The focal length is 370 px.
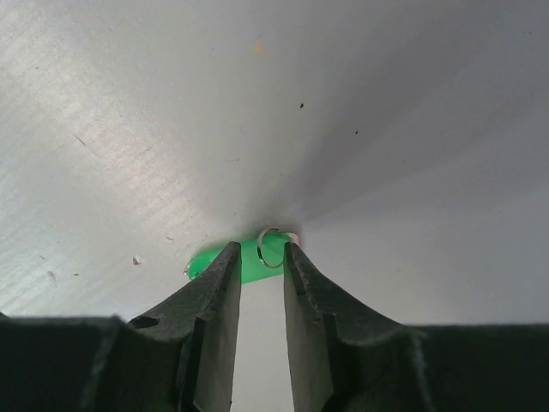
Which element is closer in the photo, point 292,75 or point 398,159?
point 292,75

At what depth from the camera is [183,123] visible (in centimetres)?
13.4

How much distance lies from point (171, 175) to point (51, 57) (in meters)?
0.06

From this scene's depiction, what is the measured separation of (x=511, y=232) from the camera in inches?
6.94

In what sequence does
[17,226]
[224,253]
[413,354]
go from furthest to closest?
[17,226] → [224,253] → [413,354]

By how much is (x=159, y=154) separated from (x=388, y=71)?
0.09m

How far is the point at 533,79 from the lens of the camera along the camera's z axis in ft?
0.46

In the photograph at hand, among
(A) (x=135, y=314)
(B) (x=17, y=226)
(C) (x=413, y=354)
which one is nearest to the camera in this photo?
(C) (x=413, y=354)

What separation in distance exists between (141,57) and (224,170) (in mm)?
49

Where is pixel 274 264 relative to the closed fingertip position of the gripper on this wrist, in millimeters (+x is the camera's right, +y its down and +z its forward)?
(5, 9, 16)

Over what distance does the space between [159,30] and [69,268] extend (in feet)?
0.35

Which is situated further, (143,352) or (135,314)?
(135,314)

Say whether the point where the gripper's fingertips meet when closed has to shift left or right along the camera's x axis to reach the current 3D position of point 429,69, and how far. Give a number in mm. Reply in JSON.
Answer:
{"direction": "right", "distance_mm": 62}

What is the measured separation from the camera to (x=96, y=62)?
12.1 cm

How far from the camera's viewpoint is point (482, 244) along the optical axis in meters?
0.18

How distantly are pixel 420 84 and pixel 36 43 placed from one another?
0.436 ft

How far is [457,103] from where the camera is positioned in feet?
0.47

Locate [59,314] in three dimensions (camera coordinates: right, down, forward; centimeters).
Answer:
(-10.2, 5.2, 17.2)

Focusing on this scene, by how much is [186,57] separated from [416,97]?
0.09 metres

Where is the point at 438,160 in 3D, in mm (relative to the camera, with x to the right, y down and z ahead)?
(68, -19, 153)

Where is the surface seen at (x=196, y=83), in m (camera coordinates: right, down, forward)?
(-0.027, -0.043, 0.128)

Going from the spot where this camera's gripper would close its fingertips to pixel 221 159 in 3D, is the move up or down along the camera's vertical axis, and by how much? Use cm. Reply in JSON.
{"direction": "up", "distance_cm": 3.5}

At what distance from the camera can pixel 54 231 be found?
15.0 centimetres

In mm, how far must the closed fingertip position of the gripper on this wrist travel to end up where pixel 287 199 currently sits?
23

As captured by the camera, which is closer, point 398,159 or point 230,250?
point 230,250

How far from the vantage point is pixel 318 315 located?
0.254 feet

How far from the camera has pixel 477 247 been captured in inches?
7.03
